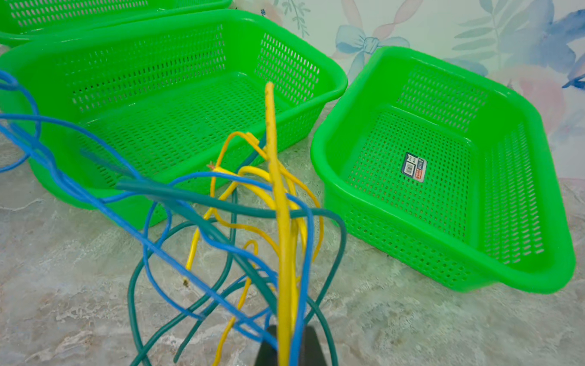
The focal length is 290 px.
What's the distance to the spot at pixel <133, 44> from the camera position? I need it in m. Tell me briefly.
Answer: Its depth is about 0.404 metres.
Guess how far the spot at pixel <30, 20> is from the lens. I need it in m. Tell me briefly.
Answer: The depth is 0.511 metres.
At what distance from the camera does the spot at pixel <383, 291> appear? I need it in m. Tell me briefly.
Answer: Looks like 0.327 metres.
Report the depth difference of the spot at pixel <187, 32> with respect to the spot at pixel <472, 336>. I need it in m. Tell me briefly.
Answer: Approximately 0.138 metres.
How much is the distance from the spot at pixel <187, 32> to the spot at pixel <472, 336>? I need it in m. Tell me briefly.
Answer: Approximately 0.537 metres.
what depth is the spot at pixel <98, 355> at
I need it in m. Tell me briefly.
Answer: It's 0.247 metres away.
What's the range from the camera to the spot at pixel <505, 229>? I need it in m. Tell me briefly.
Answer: Around 0.351 metres.
